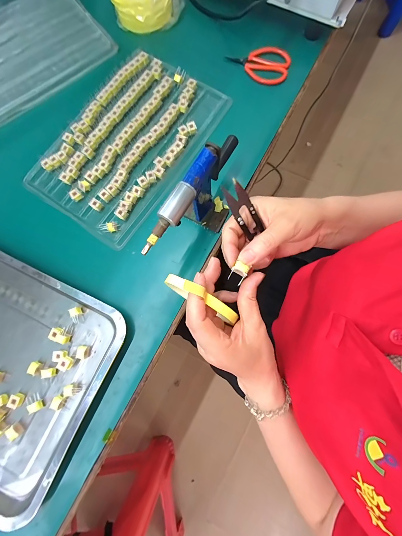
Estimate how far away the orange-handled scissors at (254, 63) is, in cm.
43.4
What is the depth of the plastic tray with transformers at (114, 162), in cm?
40.3
